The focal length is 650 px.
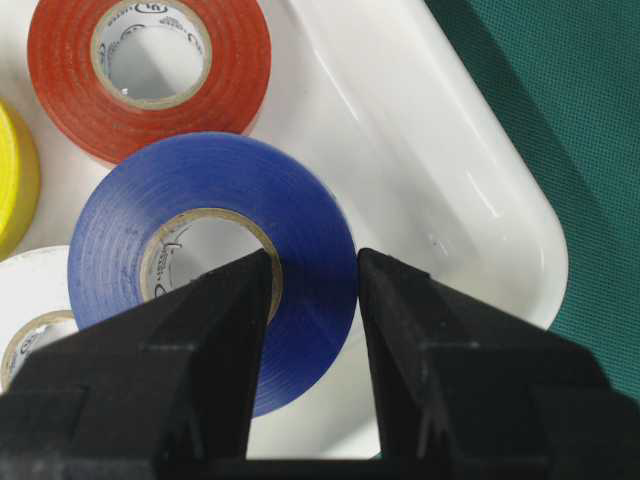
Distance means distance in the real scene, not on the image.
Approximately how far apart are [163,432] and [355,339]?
0.495 ft

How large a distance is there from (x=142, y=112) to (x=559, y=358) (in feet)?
0.503

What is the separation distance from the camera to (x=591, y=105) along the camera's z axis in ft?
0.798

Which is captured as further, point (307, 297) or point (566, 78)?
point (566, 78)

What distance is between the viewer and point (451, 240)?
0.228m

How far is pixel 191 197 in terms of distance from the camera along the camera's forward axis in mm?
145

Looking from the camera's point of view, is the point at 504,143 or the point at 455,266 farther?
the point at 455,266

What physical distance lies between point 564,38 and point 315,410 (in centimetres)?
16.5

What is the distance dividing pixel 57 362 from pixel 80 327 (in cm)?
6.5

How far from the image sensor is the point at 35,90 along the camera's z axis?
0.196m

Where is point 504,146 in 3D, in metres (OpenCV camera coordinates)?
(0.055, -0.030, 0.191)

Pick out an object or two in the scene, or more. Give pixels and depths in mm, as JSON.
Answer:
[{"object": "blue roll", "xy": [131, 221], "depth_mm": 144}]

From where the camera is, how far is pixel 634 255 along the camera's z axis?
0.793 ft

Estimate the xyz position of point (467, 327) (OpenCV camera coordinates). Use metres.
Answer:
(0.022, 0.012, 0.096)

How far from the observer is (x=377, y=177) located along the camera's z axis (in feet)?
0.748

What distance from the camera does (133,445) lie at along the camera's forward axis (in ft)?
0.259

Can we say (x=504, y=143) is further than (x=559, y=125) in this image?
No

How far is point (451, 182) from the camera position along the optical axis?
21.3 cm
